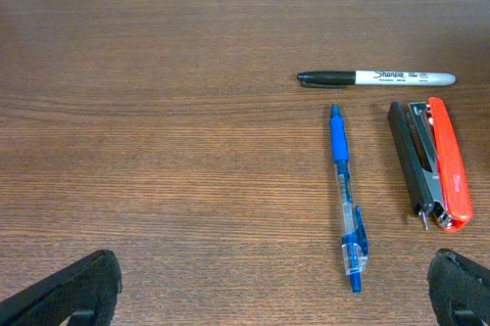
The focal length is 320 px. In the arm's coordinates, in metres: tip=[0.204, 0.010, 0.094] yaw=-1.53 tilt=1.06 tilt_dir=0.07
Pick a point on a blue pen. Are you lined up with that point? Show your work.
Blue pen: at (354, 236)
Going straight down, the gripper lands at: (284, 316)
Offset right in the image ≈ 0.045 m
Offset up in the image ≈ 0.044 m
Image right, in the arm's axes = (cos(yaw), sin(yaw)) = (cos(-1.53), sin(-1.53)) = (0.041, -0.999)
Image up, in the arm's axes = (-sin(yaw), cos(yaw)) = (0.999, 0.041)
Move = offset right × image right + offset up × image up = 0.045 × (0.041, -0.999) + 0.044 × (0.999, 0.041) = (0.046, -0.043) m
New position = tip + move = (0.204, 0.010) + (0.046, -0.043) = (0.250, -0.033) m
Length of the move = √(0.046² + (-0.043)²) = 0.063 m
Lined up (within 0.02 m)? 0.063 ≥ 0.02, so no
